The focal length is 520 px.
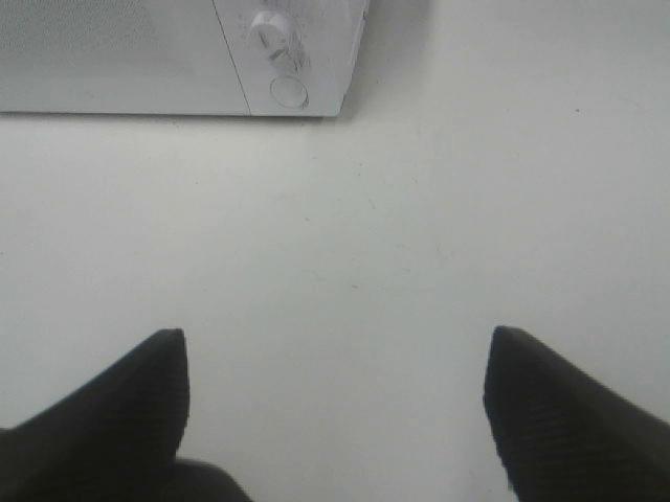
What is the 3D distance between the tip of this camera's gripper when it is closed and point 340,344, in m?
0.27

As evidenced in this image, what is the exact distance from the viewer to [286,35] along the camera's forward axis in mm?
433

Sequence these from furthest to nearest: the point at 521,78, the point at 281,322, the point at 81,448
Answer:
the point at 521,78
the point at 281,322
the point at 81,448

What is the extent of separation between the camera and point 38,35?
497 mm

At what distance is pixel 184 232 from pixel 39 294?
13.3 centimetres

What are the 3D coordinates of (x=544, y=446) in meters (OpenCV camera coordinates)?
(0.037, 0.038, 0.093)

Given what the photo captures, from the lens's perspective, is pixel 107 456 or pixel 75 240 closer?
pixel 107 456

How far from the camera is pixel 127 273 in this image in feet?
1.51

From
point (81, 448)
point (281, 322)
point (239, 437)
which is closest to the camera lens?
point (81, 448)

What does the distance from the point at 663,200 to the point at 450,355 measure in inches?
8.65

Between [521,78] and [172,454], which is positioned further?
[521,78]

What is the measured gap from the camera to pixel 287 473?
0.34 m

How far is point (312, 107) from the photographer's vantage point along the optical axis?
509mm

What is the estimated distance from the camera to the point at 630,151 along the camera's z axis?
45.8 centimetres

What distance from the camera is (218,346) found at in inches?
15.91

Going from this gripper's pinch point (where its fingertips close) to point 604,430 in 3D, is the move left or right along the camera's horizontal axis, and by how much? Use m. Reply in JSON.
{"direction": "right", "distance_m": 0.039}

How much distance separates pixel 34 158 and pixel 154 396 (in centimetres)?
56.1

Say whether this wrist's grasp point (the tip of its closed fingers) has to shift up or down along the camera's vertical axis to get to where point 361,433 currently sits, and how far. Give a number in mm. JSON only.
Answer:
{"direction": "down", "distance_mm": 104}

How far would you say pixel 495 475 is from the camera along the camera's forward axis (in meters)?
0.32

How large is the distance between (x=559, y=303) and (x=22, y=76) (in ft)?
1.82

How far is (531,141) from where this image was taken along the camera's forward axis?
1.578ft

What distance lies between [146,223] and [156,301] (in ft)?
0.29

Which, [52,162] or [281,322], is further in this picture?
[52,162]

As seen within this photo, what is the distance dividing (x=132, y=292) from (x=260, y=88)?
0.22m

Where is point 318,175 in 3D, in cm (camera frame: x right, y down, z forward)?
(-1.5, -5.3, 49.4)

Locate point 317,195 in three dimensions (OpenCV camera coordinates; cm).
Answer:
(-1.6, -3.3, 48.0)

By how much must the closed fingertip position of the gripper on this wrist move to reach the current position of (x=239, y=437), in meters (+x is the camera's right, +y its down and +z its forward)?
(-0.066, 0.111, 0.241)
